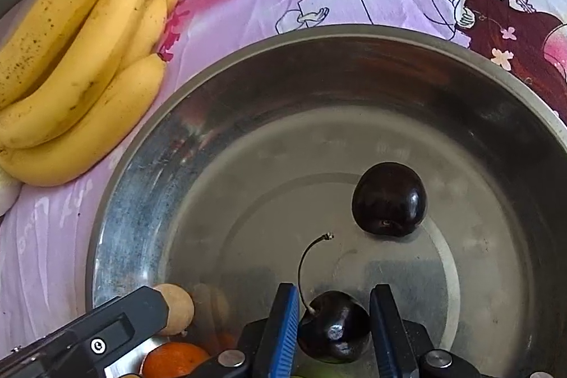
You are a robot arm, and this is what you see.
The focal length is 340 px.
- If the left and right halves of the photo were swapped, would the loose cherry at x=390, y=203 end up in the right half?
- no
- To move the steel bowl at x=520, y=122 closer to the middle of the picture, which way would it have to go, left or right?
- left
